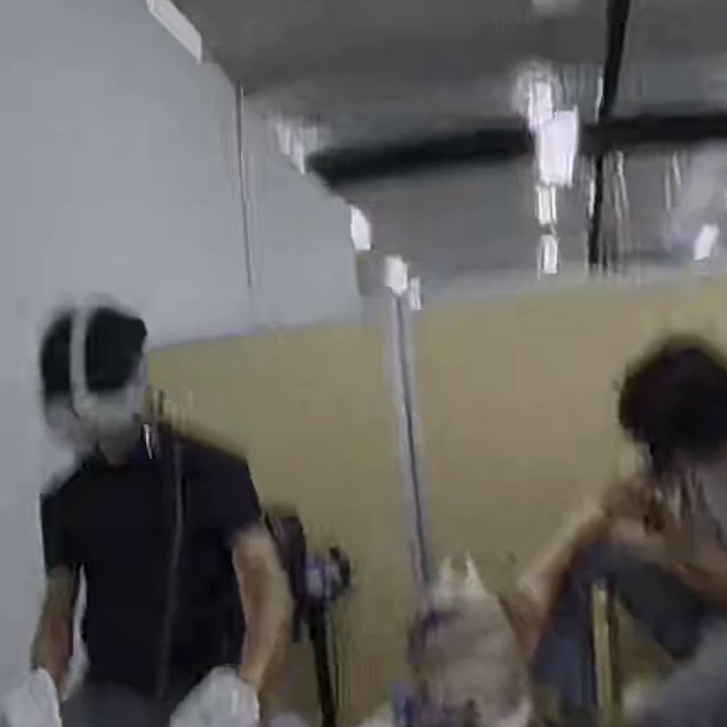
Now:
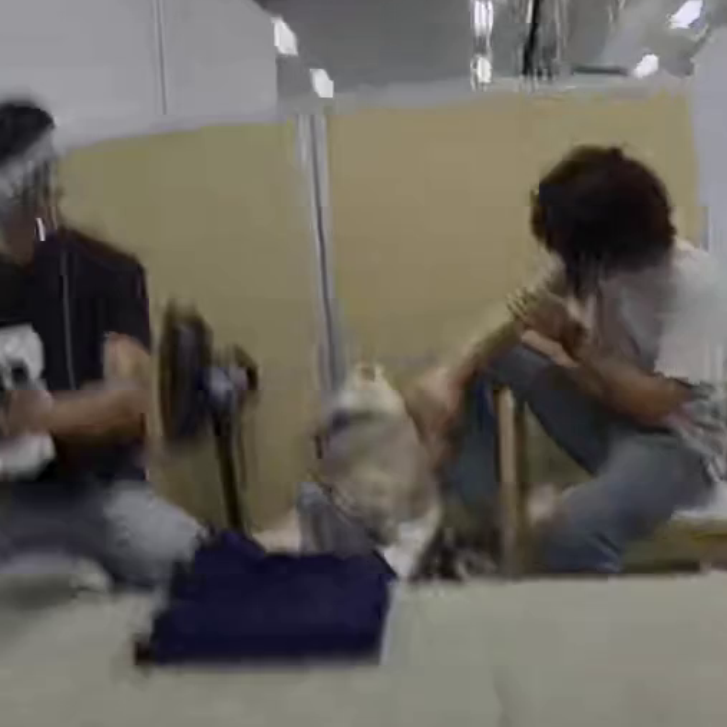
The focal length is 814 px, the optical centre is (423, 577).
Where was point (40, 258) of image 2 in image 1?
[146, 463]
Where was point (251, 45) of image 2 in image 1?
[330, 237]
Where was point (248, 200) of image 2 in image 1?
[339, 396]
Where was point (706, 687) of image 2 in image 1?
out of view
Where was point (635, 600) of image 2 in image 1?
out of view
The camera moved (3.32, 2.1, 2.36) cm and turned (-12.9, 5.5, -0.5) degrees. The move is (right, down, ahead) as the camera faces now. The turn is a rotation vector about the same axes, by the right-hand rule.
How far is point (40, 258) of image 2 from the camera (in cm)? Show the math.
In image 1: (146, 463)
Lens distortion: too large to triangulate
Depth ≈ 130.0 cm
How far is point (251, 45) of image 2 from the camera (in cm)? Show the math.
In image 1: (330, 237)
Lens distortion: too large to triangulate
Depth ≈ 486.0 cm
